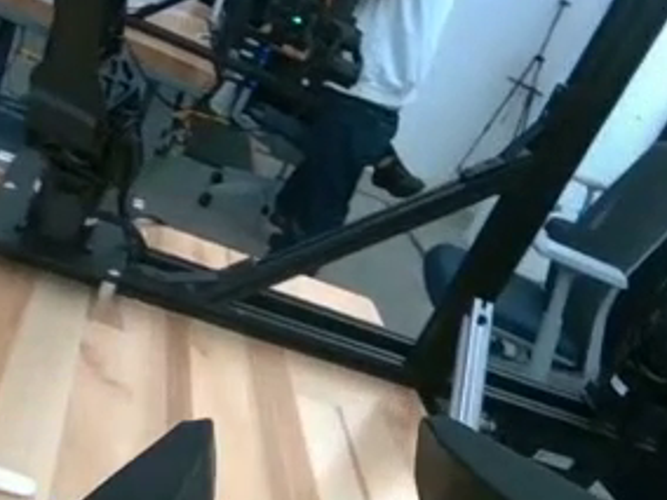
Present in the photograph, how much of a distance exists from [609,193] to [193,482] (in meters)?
2.44

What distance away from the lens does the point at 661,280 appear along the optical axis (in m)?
2.05

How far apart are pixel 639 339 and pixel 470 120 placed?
406.4 cm

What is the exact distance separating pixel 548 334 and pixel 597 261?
0.706 feet

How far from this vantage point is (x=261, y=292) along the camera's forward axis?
70.2cm

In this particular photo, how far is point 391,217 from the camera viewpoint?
0.66 metres

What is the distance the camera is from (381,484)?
1.821 feet

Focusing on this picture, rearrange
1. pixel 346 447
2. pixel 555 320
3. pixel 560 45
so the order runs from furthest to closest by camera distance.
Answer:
pixel 560 45 → pixel 555 320 → pixel 346 447

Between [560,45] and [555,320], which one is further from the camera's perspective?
[560,45]

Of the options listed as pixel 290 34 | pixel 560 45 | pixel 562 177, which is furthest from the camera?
pixel 560 45

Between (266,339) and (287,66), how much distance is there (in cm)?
188.7

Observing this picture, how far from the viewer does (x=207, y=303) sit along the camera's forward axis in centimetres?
65.5

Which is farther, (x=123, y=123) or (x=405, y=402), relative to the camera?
(x=405, y=402)

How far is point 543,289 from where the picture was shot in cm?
223.1

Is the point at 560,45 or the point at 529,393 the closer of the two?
the point at 529,393

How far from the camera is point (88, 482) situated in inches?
16.32

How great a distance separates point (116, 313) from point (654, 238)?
5.699ft

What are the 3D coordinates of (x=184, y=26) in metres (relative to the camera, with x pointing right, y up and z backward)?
(-0.427, 0.628, -2.186)

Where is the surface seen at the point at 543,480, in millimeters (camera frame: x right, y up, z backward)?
(23, -25, -84)

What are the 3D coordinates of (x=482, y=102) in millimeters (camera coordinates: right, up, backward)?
(867, 865, -4730)

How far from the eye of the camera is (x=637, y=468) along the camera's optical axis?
80.4 cm

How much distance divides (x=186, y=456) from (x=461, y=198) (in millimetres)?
585

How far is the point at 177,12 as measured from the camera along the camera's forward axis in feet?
7.51
